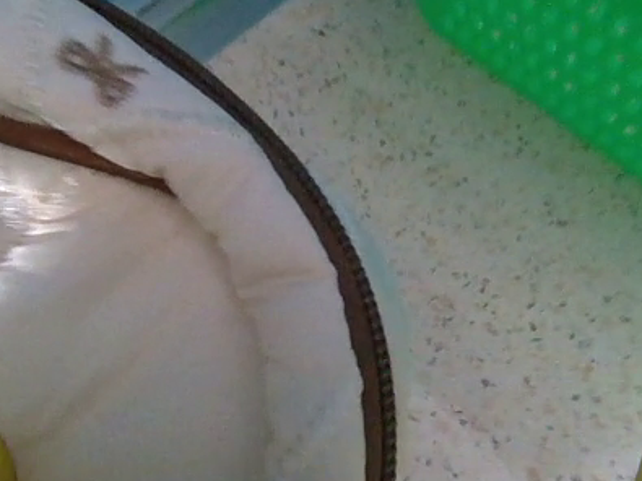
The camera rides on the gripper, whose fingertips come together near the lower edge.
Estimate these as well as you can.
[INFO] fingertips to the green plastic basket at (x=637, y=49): 13.3 cm
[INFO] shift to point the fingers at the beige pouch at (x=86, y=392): left: 3.3 cm; up: 1.4 cm
